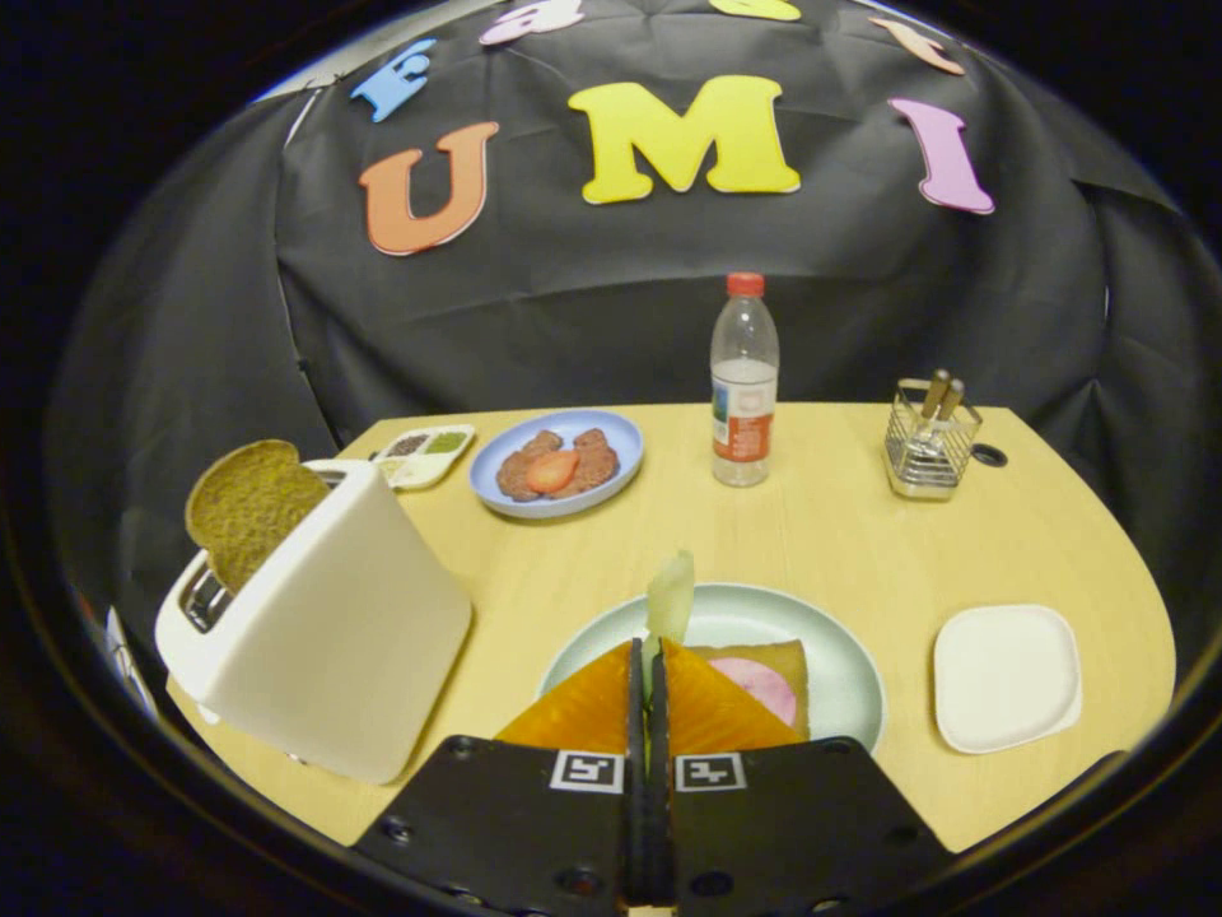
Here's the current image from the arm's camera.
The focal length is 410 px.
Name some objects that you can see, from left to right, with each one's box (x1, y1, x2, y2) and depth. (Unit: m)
1. blue plate: [468, 409, 644, 520], 0.497 m
2. brown meat patty: [496, 430, 563, 502], 0.435 m
3. light green plate: [538, 583, 886, 753], 0.189 m
4. brown meat patty: [550, 428, 619, 499], 0.447 m
5. bread slice: [661, 638, 801, 755], 0.089 m
6. bread slice: [687, 639, 810, 740], 0.212 m
7. pink ham slice: [709, 657, 798, 726], 0.196 m
8. clear plastic bottle: [710, 273, 779, 487], 0.333 m
9. metal wire basket: [885, 378, 983, 501], 0.357 m

